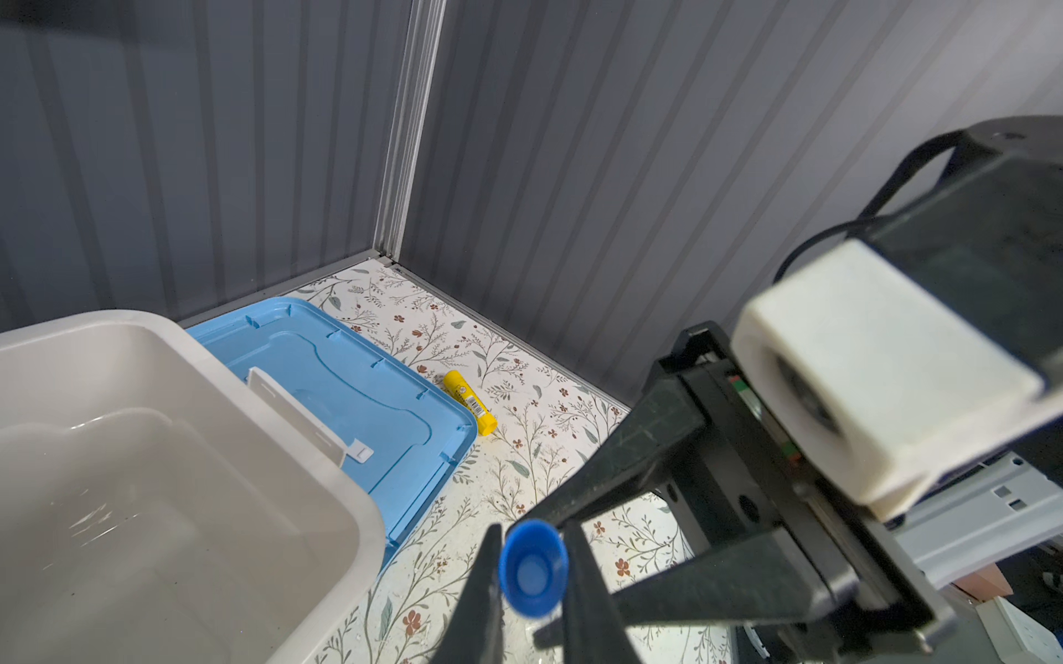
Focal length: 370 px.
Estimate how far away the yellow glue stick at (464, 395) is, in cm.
50.7
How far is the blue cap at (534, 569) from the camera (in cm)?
7.4
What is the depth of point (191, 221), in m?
0.426
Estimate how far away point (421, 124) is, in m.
0.651
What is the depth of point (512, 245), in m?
0.687
